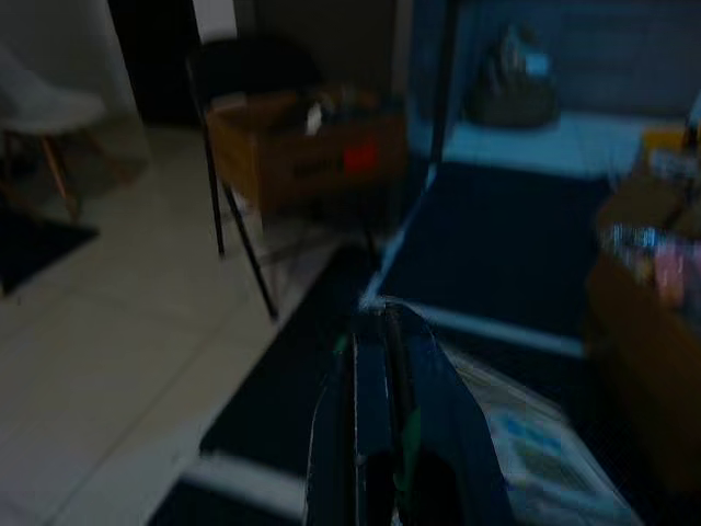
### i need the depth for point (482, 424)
0.074 m

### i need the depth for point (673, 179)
1.406 m

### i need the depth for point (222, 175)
1.239 m

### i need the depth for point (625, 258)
1.032 m

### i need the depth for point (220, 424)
1.070 m

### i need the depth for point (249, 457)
0.998 m

